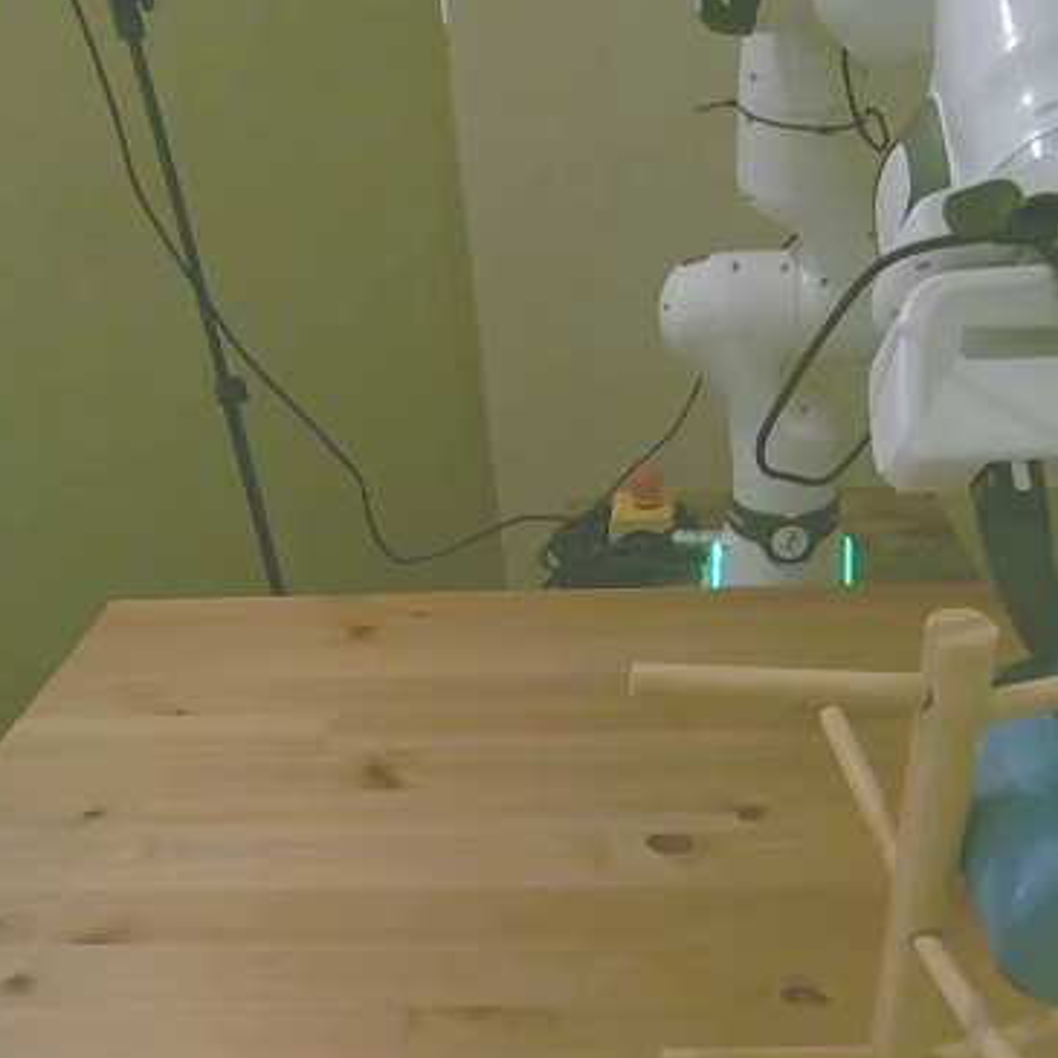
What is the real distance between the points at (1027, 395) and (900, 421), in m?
0.049
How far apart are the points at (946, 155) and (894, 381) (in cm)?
15.1
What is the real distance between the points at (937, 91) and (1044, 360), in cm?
17.6
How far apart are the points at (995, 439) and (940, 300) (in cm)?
5.7
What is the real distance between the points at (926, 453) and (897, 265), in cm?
8.3
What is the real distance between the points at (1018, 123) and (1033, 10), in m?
0.045
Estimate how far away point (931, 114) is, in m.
0.518
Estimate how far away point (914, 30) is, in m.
0.660
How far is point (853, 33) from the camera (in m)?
0.678
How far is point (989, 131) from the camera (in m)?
0.470
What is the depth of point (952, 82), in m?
0.493
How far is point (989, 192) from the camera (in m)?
0.432
